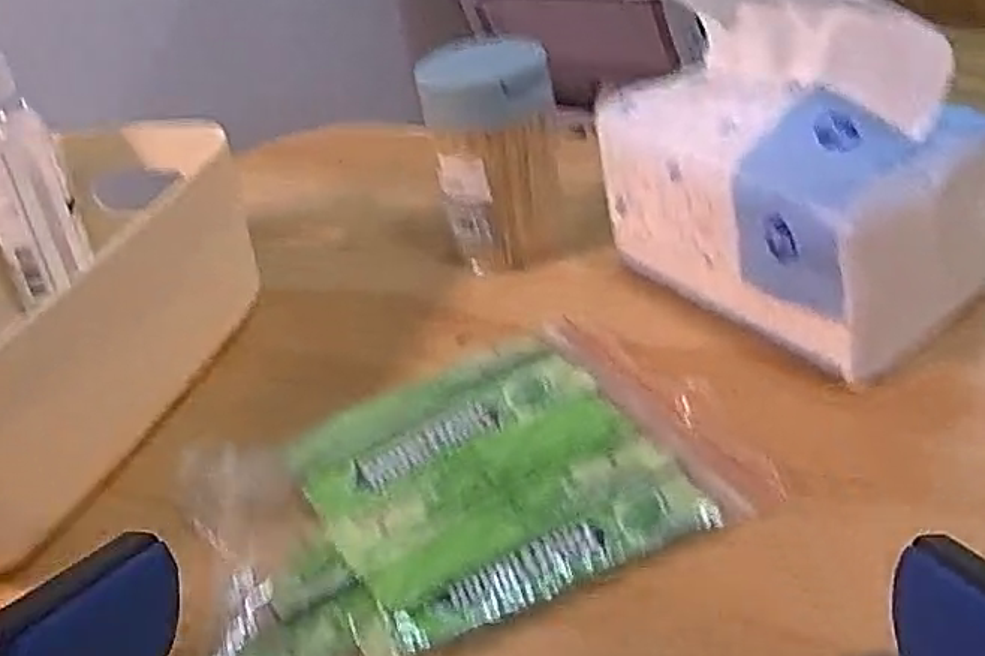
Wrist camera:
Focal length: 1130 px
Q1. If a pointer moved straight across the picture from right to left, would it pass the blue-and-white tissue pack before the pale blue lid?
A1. Yes.

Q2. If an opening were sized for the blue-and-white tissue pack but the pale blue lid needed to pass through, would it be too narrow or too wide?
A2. Too wide.

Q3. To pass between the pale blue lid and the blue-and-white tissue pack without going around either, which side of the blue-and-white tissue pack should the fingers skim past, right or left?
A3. Left.

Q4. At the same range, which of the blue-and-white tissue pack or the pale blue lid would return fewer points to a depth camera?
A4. The pale blue lid.

